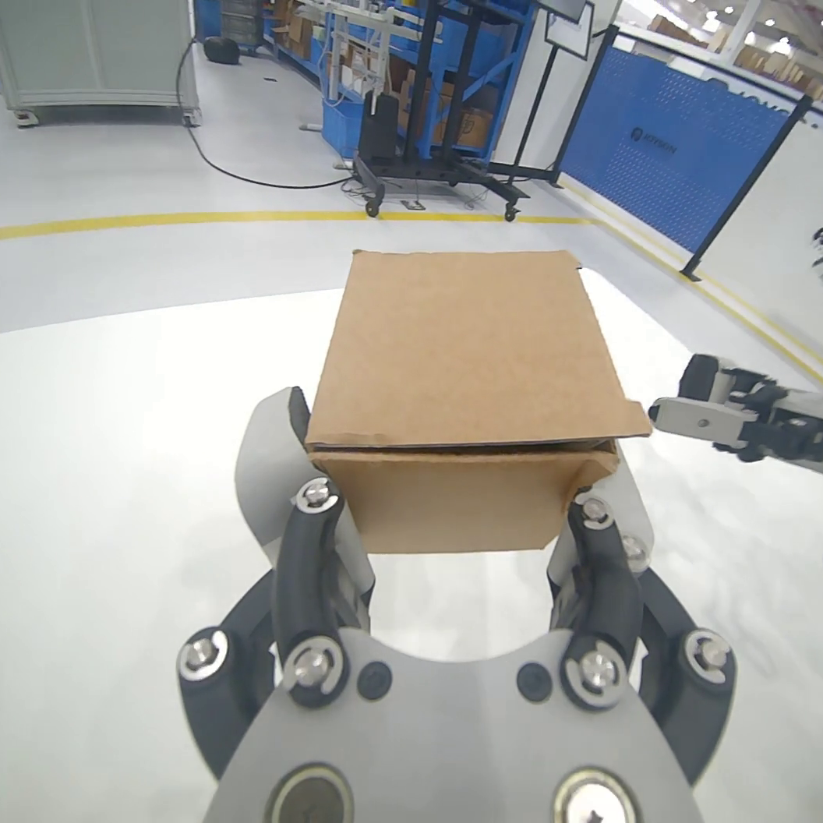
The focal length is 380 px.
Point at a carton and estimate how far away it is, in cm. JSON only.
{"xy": [460, 388], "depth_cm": 9.9}
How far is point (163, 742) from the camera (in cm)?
15.5
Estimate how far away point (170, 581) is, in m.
0.20
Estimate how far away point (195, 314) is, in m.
0.32
